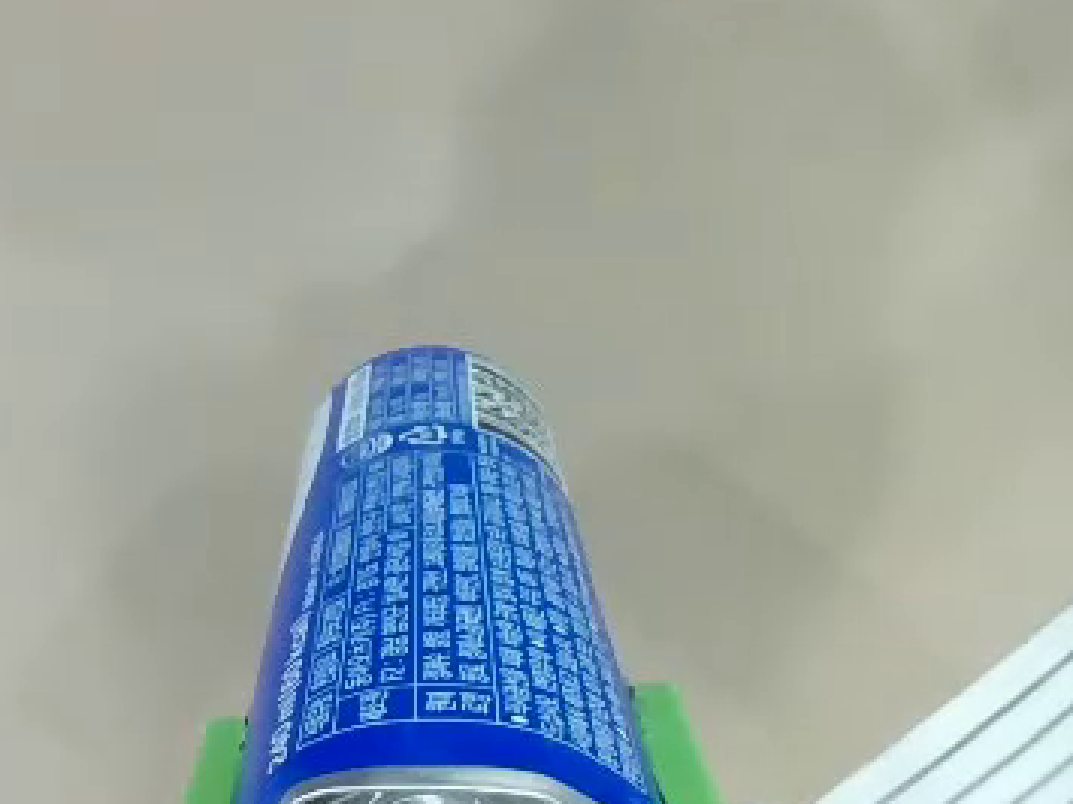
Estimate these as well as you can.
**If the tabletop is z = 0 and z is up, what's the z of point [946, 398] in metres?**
About 0.000 m

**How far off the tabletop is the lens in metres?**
About 0.293 m

